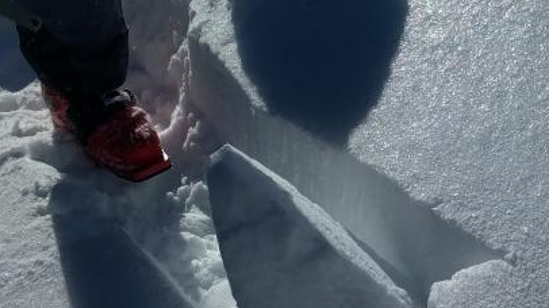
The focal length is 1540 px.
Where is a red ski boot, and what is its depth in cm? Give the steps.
Position in the image: (111, 133)
Opposite edges: (42, 88), (166, 168)
Size in pixels = sqrt((166 - 42)^2 + (168 - 88)^2) = 148 px
Actual size: about 26.2 cm
Distance = focal length * actual size / size in pixels = 1540 * 26.2 / 148 = 272.6 cm
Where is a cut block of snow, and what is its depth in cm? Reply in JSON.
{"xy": [310, 303], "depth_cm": 215.1}
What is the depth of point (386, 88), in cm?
261.3
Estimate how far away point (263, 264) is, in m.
2.173
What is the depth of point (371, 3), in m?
2.767
